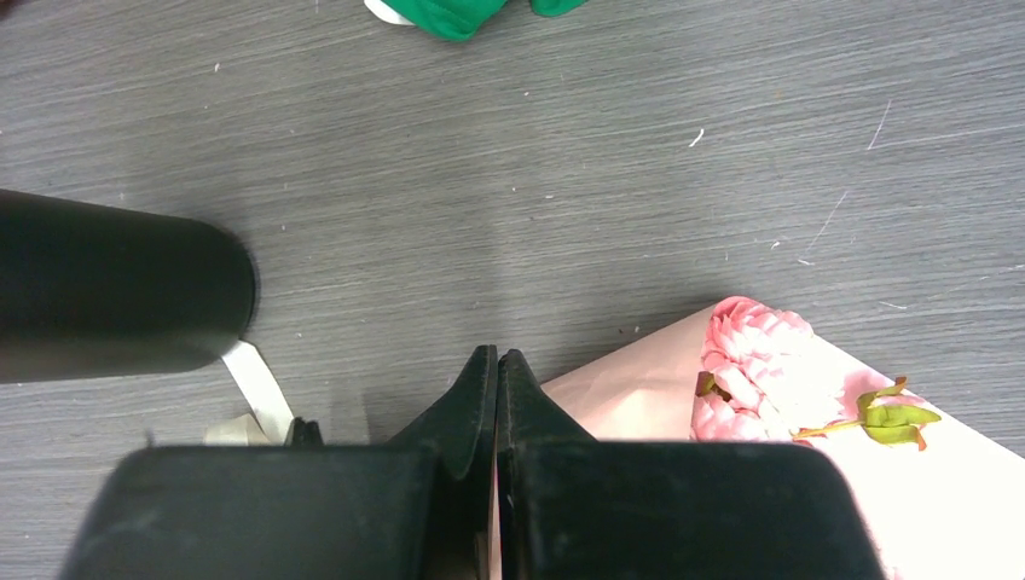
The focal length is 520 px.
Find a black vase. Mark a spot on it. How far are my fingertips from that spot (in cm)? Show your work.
Where the fingertips would meet: at (495, 360), depth ≈ 14.9 cm
Black vase: at (129, 283), depth ≈ 25.1 cm
Forward = object depth - fingertip depth = 25.1 - 14.9 = 10.2 cm
Right of the fingertips ≈ -18.0 cm
Down from the fingertips ≈ -2.5 cm
Distance = sqrt(forward^2 + right^2 + down^2) = sqrt(10.2^2 + (-18.0)^2 + (-2.5)^2) = 20.8 cm
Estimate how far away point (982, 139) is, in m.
0.26
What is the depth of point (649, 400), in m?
0.23
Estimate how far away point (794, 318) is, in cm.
24.1
